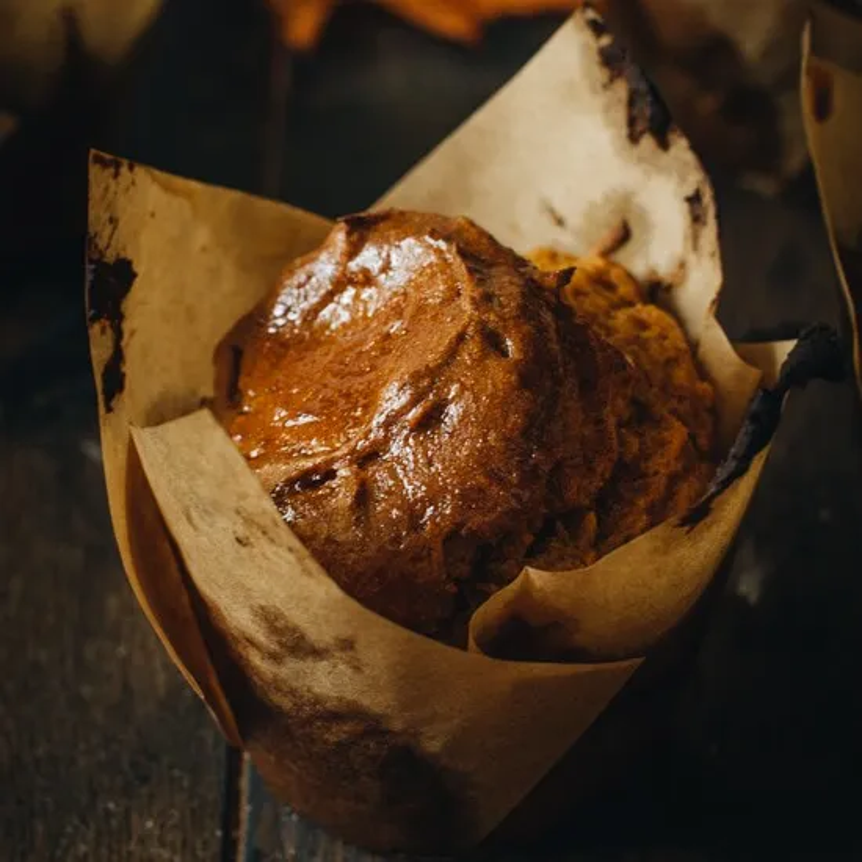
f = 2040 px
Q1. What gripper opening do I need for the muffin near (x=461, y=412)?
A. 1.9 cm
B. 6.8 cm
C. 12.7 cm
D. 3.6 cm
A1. B

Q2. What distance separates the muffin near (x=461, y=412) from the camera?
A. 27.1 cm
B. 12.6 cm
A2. A

